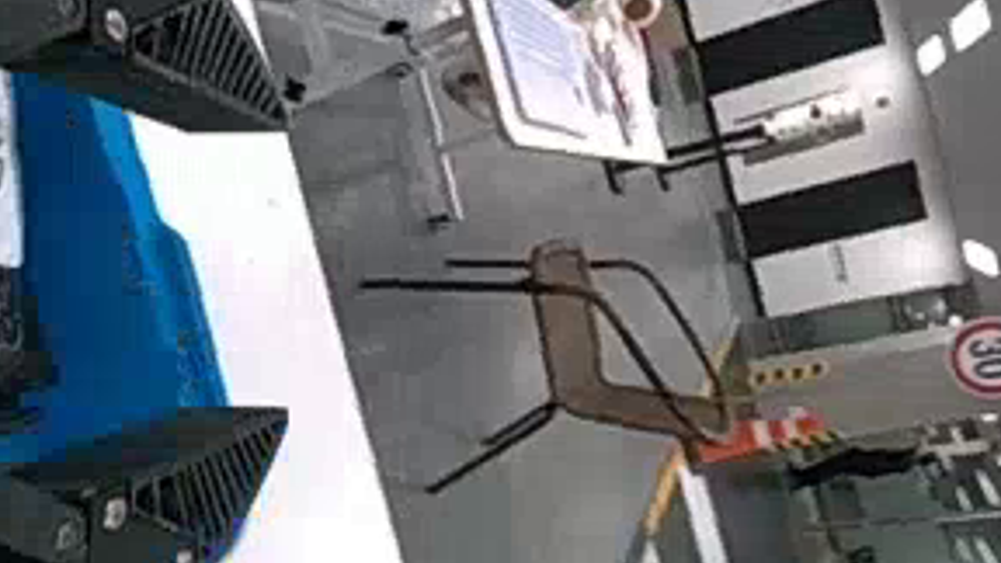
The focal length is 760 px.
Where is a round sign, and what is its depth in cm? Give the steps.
Location: (992, 349)
Opposite edges: (995, 317), (995, 397)
Span in the image = 397 - 317 = 80 px
Real span ≈ 46.3 cm
Depth = focal length × real span / span in the image = 760 × 46.3 / 80 = 439.9 cm
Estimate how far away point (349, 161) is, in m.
1.94
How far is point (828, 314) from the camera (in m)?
9.60
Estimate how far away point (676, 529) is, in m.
4.03
